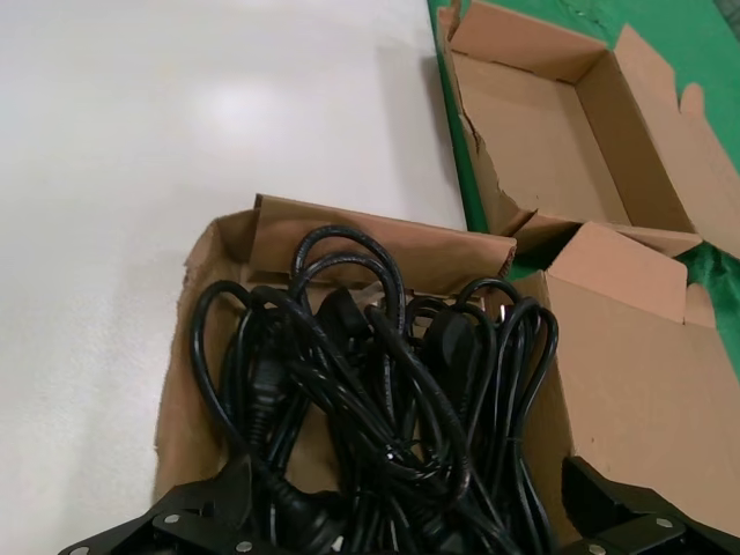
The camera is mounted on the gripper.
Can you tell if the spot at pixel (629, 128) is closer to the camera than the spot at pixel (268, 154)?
no
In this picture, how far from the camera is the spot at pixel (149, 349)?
25.8 cm
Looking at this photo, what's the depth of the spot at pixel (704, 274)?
43.2 cm
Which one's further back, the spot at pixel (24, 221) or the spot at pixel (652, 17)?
the spot at pixel (652, 17)
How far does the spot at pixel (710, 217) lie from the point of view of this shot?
43.0 cm
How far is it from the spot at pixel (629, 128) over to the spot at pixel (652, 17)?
38.4 cm
